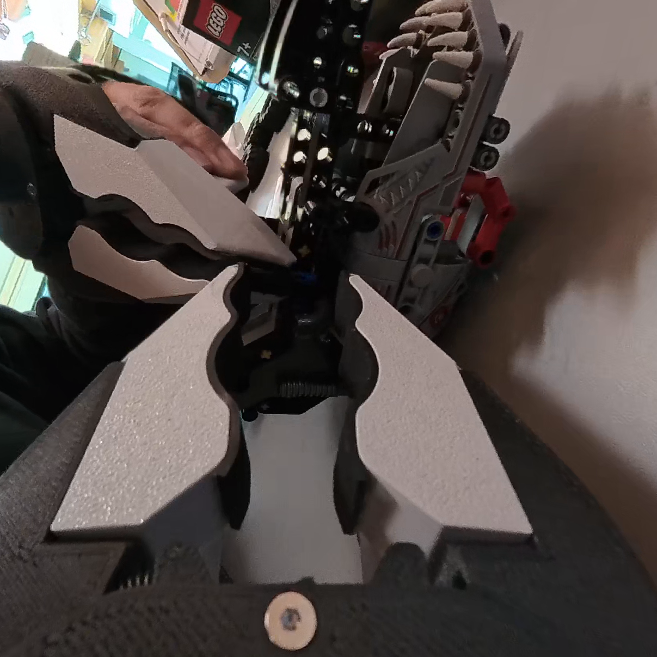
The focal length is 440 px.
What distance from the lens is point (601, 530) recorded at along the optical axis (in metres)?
0.068

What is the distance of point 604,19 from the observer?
0.531 ft

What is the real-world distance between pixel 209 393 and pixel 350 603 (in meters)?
0.045

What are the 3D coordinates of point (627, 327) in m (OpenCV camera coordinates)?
(0.079, -0.001, 0.126)

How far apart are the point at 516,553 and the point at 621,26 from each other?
6.98 inches

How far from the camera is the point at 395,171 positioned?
135mm

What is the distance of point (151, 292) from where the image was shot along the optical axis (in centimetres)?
16.8

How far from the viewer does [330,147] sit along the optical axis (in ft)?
0.434

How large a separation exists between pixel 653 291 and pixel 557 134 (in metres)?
0.074

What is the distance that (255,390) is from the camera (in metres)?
0.179

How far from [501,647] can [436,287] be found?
0.400ft

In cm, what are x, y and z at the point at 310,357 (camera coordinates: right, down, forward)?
(-0.9, 1.1, 17.4)

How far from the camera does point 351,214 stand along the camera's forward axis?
13.6 cm

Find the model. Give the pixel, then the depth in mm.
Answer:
(436, 160), 133 mm

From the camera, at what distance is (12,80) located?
0.151 metres
